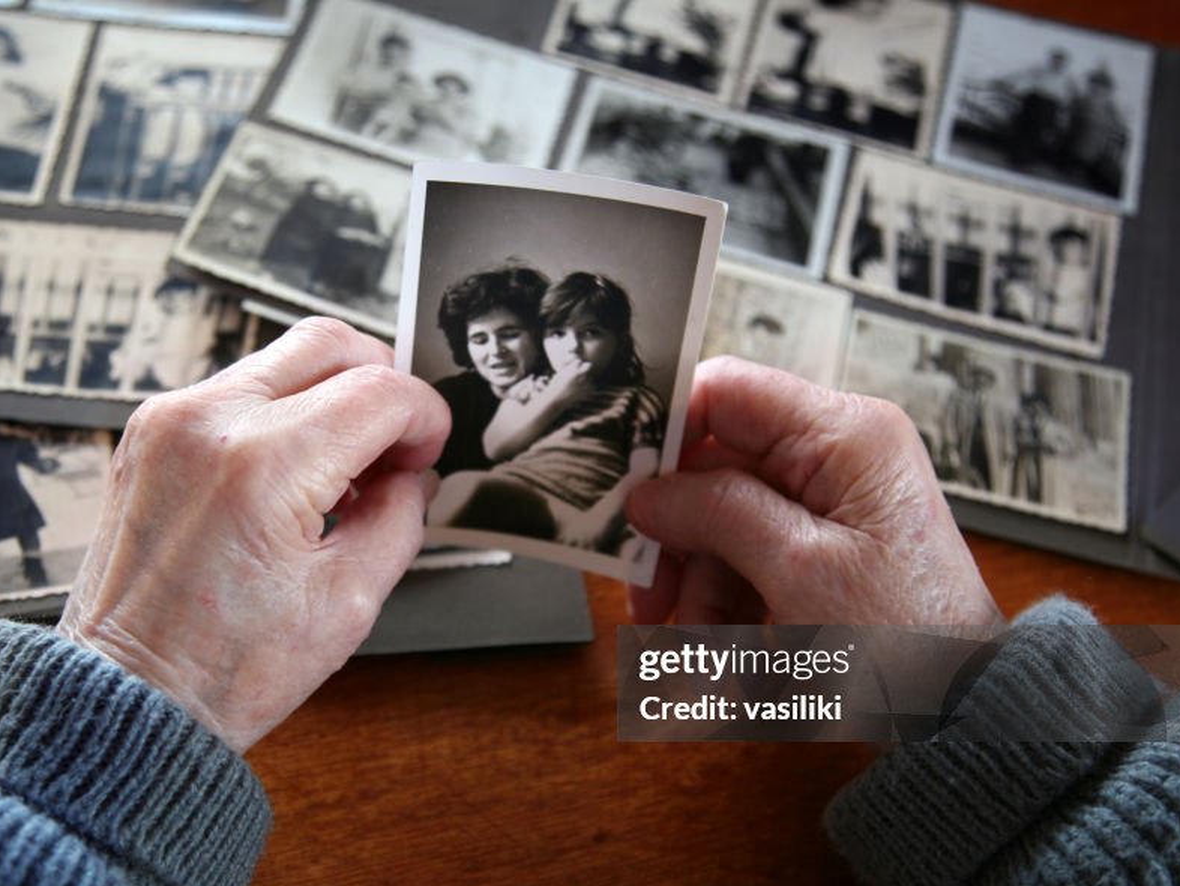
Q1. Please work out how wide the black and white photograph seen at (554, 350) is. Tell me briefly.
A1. 7.8 cm, roughly.

